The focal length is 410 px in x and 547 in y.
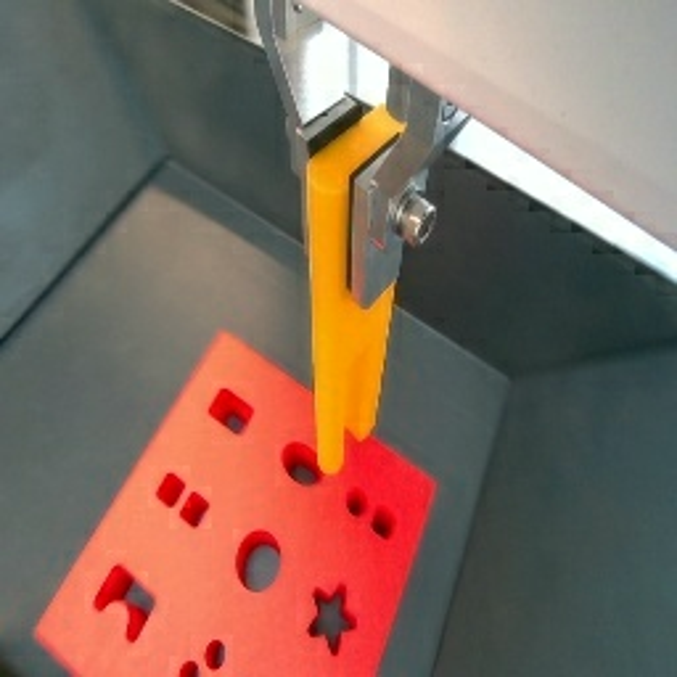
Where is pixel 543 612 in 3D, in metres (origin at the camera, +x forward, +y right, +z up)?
(0.316, 0.165, -0.159)

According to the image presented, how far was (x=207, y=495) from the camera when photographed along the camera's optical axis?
34.6cm

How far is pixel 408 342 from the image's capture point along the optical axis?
476 mm

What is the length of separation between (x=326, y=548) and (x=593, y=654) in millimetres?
196

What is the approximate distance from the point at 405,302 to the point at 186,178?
31.6 cm

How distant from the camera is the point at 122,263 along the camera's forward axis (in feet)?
1.608

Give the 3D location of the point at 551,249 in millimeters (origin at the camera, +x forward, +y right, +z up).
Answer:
(376, 203, 61)

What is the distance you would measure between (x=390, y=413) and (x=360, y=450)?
0.078m

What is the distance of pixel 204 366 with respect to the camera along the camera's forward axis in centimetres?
39.2

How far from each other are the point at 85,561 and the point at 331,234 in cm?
31.0

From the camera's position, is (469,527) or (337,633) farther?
(469,527)

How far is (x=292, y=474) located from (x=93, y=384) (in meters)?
0.222

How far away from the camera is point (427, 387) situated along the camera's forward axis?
456 mm

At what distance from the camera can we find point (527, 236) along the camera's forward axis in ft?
1.251

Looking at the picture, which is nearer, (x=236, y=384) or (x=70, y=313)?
(x=236, y=384)

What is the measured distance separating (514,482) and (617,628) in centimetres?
12.4

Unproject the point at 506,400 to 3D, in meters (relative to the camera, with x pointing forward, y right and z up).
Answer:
(0.456, 0.195, -0.052)

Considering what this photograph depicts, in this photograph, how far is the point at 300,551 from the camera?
1.097ft

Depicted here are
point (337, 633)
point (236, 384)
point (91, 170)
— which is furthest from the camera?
point (91, 170)

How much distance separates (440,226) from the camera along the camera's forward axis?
421 millimetres

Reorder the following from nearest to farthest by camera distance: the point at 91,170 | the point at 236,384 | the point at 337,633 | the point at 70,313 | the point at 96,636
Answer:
the point at 96,636 → the point at 337,633 → the point at 236,384 → the point at 70,313 → the point at 91,170

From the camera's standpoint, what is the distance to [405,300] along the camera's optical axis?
0.486 m

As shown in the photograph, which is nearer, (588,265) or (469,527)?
(588,265)
